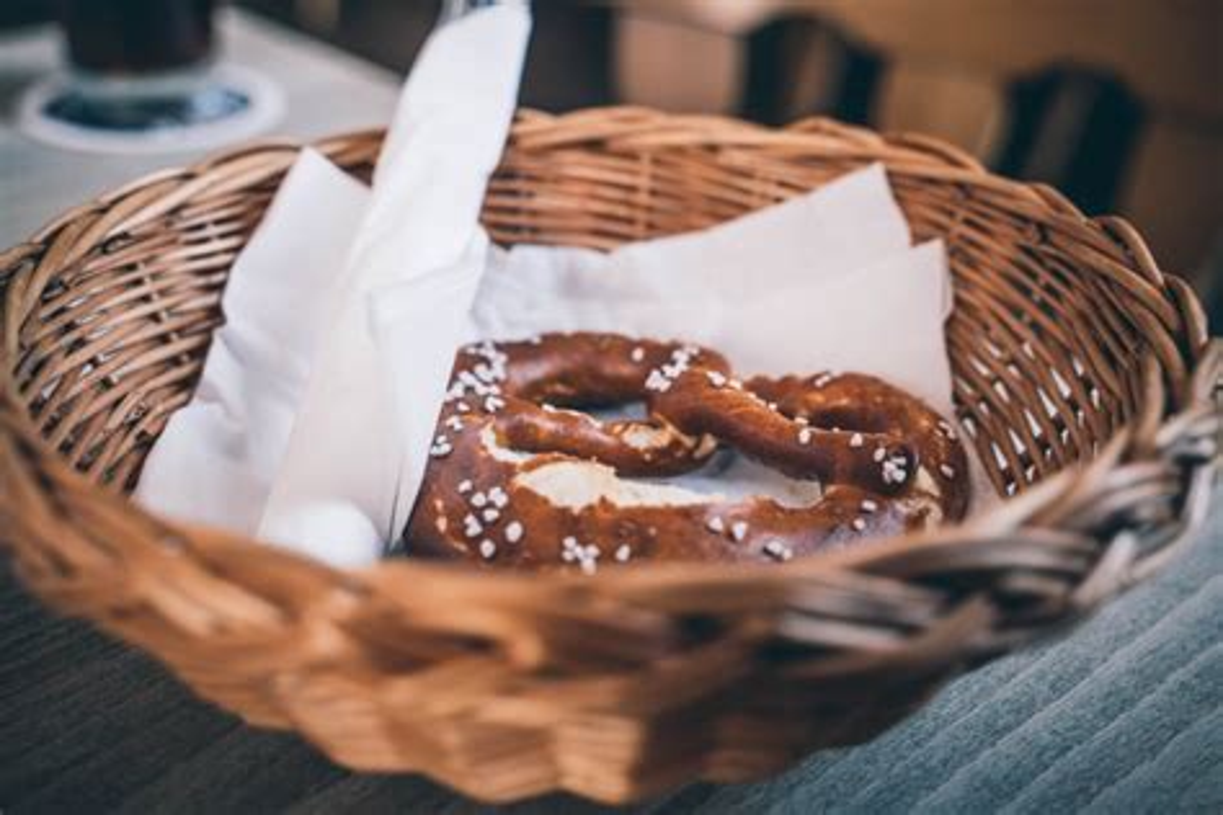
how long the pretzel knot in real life 14.3 cm or so.
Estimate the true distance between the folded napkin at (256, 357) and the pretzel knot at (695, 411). Around 12.6 cm.
